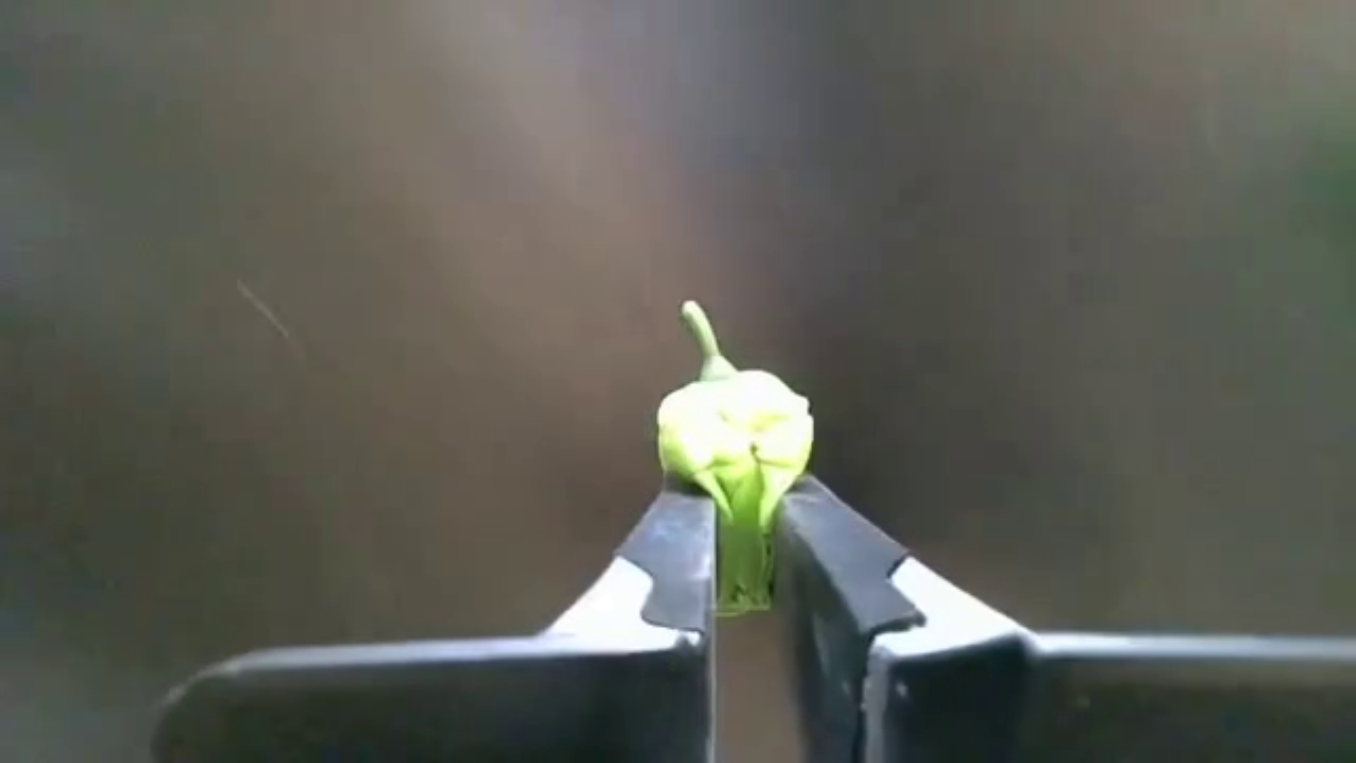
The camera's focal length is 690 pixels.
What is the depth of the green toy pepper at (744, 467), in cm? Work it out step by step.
Actual size ≈ 2.0 cm
Edge pixels: (660, 447), (796, 480)
Apparent size = sqrt((796 - 660)^2 + (480 - 447)^2) = 140 px
Distance = focal length * actual size / apparent size = 690 * 2.0 / 140 = 9.9 cm
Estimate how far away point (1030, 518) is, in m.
0.13
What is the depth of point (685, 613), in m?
0.06
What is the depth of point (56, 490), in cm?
16.5
